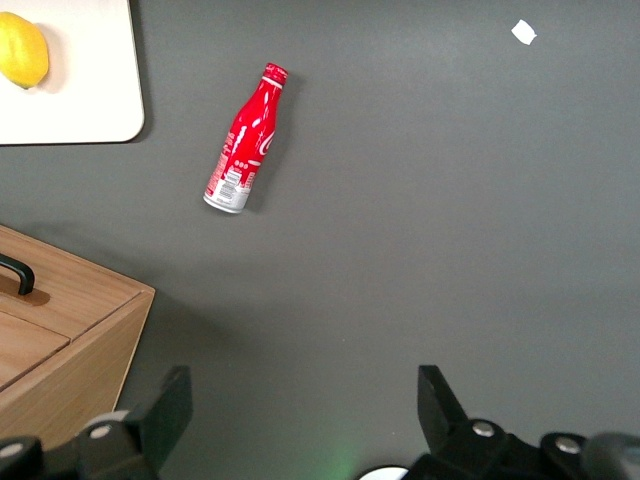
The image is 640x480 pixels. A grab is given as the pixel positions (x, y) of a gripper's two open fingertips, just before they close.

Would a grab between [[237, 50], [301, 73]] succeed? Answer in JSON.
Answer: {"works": false, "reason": "off_balance"}

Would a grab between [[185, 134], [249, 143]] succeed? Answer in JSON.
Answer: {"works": false, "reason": "finger_hits_object"}

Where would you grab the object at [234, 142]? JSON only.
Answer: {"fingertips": [[224, 127], [276, 150]]}

